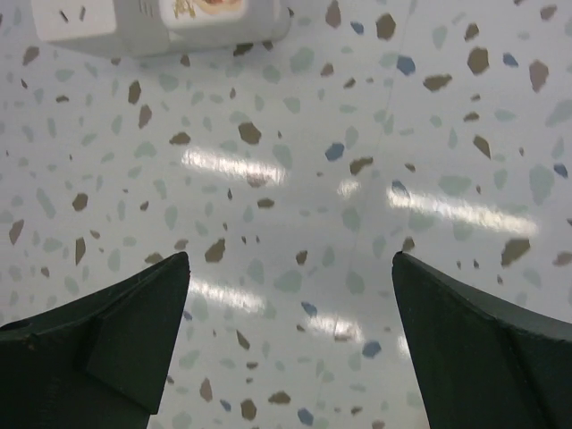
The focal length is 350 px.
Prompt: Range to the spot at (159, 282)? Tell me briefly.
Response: The depth of the spot at (159, 282) is 118 mm.

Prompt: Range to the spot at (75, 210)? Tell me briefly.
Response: The depth of the spot at (75, 210) is 322 mm.

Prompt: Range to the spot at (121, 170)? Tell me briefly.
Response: The depth of the spot at (121, 170) is 310 mm.

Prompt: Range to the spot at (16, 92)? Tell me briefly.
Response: The depth of the spot at (16, 92) is 328 mm.

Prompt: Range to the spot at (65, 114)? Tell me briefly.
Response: The depth of the spot at (65, 114) is 319 mm.

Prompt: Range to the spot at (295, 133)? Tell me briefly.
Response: The depth of the spot at (295, 133) is 278 mm.

